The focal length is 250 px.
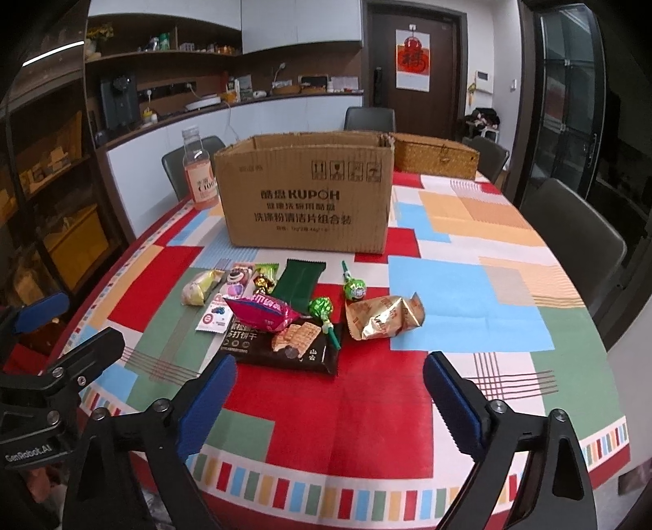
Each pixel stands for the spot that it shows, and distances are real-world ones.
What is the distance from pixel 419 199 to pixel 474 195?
17.4 centimetres

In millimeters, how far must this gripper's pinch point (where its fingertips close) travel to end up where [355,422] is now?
99

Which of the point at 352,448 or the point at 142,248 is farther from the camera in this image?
the point at 142,248

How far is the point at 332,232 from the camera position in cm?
33.0

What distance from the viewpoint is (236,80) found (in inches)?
54.41

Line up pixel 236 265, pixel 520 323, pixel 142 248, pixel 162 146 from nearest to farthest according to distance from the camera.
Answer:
1. pixel 520 323
2. pixel 236 265
3. pixel 142 248
4. pixel 162 146

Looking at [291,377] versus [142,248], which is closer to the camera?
[291,377]

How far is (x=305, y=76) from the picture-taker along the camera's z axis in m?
1.723

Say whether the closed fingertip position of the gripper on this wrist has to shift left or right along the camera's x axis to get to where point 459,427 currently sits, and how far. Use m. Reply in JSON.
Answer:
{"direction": "right", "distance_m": 0.045}

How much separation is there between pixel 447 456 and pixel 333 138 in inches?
17.57

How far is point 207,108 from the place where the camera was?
45.48 inches

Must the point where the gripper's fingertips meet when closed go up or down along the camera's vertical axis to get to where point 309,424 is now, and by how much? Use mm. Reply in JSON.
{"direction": "down", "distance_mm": 82}

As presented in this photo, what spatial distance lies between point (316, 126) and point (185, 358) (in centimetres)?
213.3

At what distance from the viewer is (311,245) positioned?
350 millimetres

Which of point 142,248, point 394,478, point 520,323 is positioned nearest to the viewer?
point 394,478

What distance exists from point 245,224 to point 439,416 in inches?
13.09

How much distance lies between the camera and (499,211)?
1.548 ft

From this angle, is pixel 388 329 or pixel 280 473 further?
pixel 388 329

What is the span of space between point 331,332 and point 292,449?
0.111 metres

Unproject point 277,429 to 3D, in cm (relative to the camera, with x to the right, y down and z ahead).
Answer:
(-4.3, 12.3, 18.0)

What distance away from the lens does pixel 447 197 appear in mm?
509

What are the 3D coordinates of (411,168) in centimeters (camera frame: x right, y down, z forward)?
(22.5, -31.0, 61.9)

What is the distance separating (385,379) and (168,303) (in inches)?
11.32

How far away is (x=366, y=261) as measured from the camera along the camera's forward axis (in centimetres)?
34.2

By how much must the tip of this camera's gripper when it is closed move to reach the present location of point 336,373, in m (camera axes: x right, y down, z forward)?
(0.005, 0.046, 0.084)

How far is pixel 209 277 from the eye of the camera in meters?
0.290

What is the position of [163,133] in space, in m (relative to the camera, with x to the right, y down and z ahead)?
(-0.815, -0.721, 0.870)
